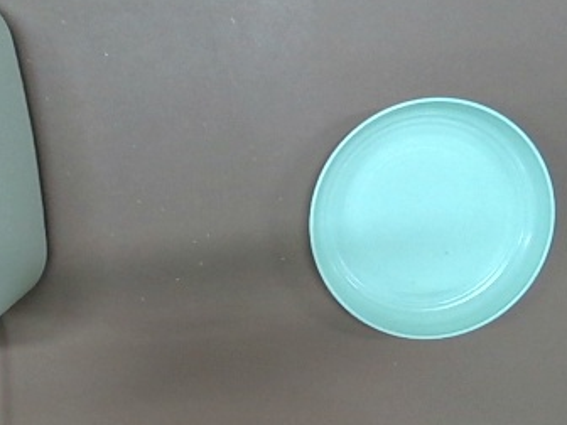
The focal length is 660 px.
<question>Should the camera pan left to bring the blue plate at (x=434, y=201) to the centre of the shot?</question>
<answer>No.</answer>
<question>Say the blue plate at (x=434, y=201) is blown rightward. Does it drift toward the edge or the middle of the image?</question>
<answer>The edge.</answer>
